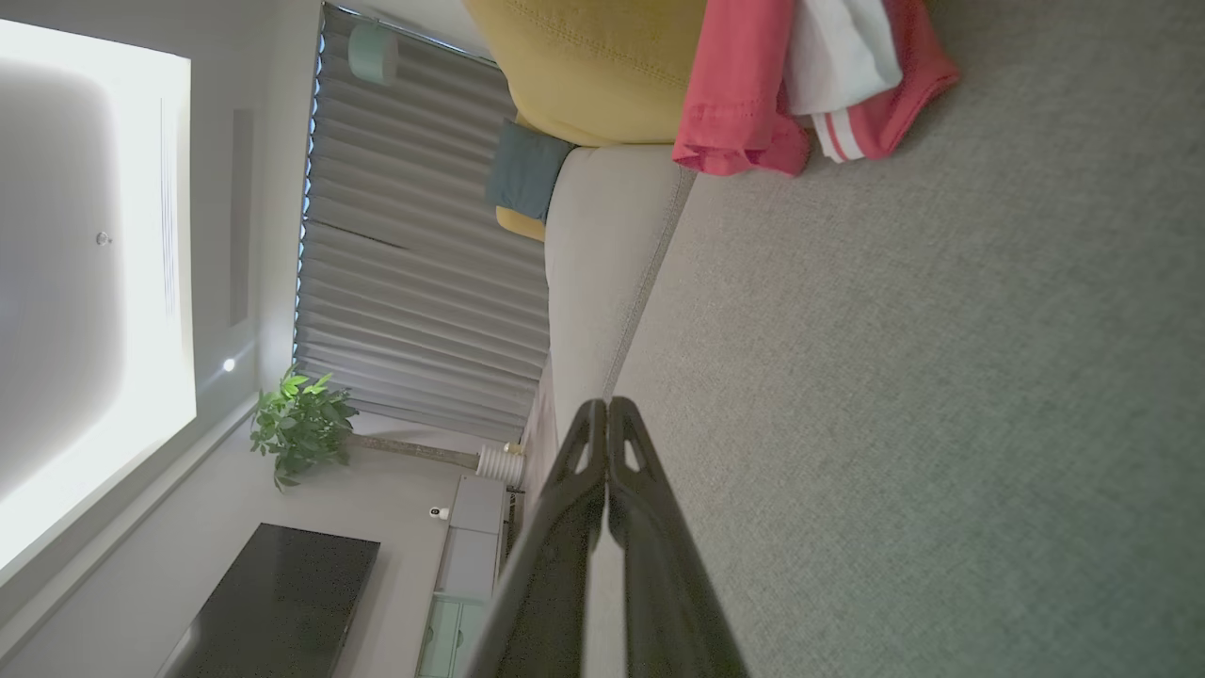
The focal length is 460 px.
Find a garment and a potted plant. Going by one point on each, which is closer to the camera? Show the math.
Garment: pixel (753, 85), depth: about 17.5 cm
Potted plant: pixel (301, 425), depth: about 317.8 cm
Comparison: 17.5 < 317.8
Closer: garment
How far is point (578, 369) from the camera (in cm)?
76.8
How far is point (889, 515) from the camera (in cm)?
14.6
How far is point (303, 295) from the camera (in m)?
3.685
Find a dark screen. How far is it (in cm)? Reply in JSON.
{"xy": [273, 603], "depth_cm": 238.9}
